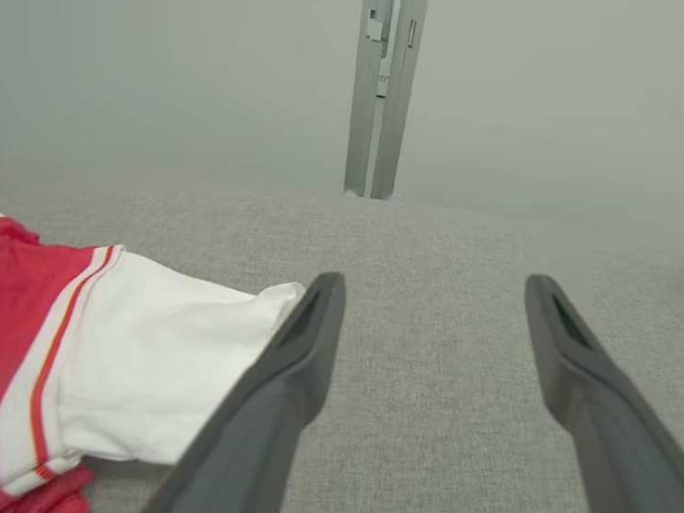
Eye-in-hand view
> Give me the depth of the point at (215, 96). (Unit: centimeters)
67 centimeters
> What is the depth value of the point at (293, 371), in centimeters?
8 centimeters
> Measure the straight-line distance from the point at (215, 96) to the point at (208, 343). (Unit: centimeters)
52 centimeters
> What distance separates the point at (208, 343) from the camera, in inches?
9 inches
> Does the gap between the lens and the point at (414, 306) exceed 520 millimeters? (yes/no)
no
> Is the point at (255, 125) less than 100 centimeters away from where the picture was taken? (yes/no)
yes
